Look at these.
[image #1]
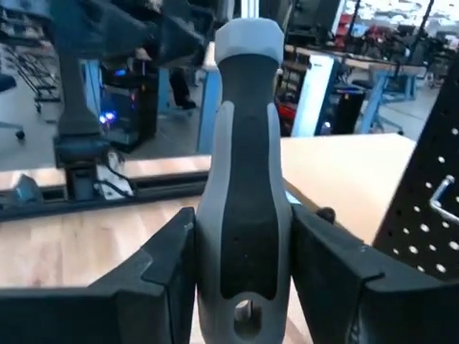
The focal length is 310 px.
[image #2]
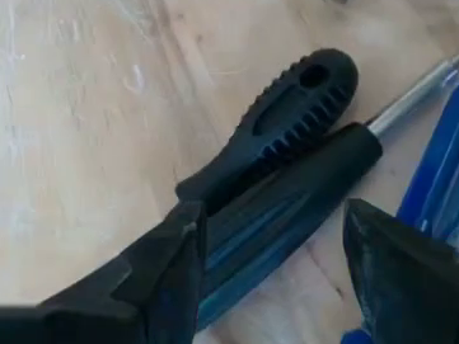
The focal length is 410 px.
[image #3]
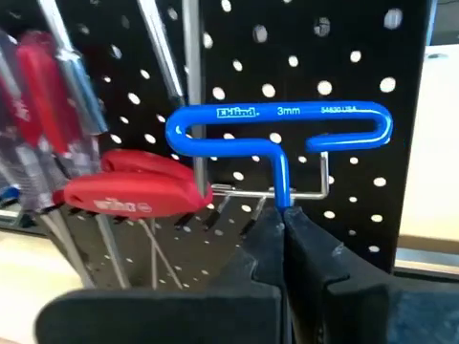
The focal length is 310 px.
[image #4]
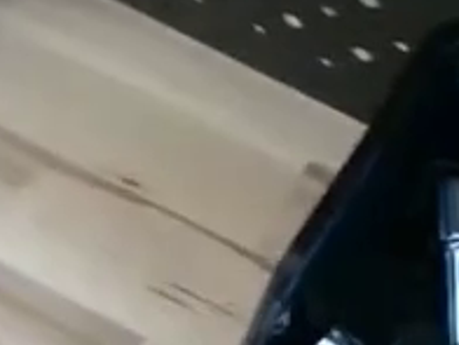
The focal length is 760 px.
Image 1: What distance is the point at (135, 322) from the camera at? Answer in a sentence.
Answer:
From the lens, the point at (135, 322) is about 4.2 cm away.
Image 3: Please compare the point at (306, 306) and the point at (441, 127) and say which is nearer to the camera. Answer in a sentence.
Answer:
Comparing the point at (306, 306) and the point at (441, 127), the smaller distance from the camera belongs to the point at (306, 306).
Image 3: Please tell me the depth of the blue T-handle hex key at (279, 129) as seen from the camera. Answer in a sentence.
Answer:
The camera is separated from the blue T-handle hex key at (279, 129) by 15.5 cm.
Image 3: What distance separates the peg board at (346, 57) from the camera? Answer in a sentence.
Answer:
From where the picture was taken, the peg board at (346, 57) is about 12.6 cm away.
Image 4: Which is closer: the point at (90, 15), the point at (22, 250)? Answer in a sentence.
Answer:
In the comparison between the point at (90, 15) and the point at (22, 250), the closer to the camera is the point at (22, 250).
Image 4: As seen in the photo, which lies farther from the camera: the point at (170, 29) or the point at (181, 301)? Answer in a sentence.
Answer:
Comparing the point at (181, 301) and the point at (170, 29), the more distant object is the point at (170, 29).
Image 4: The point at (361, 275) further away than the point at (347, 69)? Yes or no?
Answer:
no
